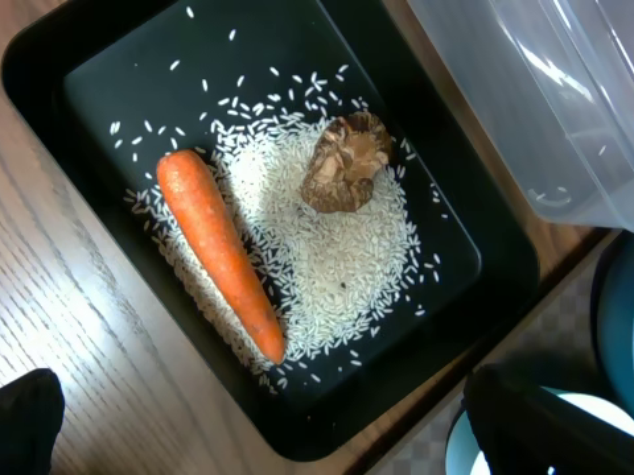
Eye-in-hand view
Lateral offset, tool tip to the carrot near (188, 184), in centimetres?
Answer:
Left: 4.0 cm
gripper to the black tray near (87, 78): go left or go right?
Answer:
Left
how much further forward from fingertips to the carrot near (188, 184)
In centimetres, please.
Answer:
About 14.4 cm
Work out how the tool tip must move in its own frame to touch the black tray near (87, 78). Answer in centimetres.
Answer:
Left: 10.2 cm / up: 4.7 cm / forward: 18.9 cm
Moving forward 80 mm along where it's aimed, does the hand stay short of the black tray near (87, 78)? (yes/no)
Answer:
Yes
